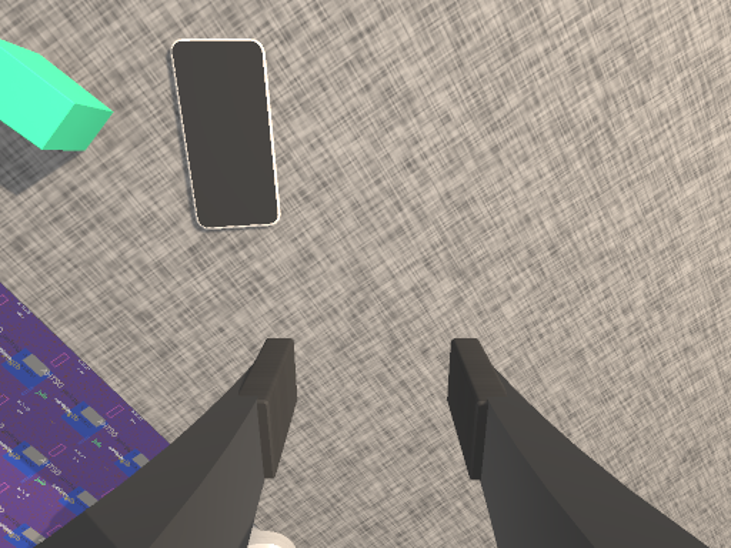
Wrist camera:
Q1. Is the block at (46, 102) less than 100 millimeters from the camera? Reply YES or NO.
A1. NO

Q2. What's the depth of the phone at (227, 130) in this frame (millimeters)? A rough figure will do.
A2. 362

Q3. Compute the norm of the vector from the surface at (471, 74) to the phone at (227, 130). (in millimeters) A rough figure will do.
A3. 230

Q4. Of the two, the surface at (3, 334) and the surface at (471, 74), which one is farther back?
A4. surface at (3, 334)

Q5. Checking: how far is the surface at (486, 26) from my camera right now (millimeters)? A rough figure will do.
A5. 378

Q6. How do the surface at (277, 547) and the surface at (107, 478) compare, which is closer to the camera?
A6. surface at (277, 547)

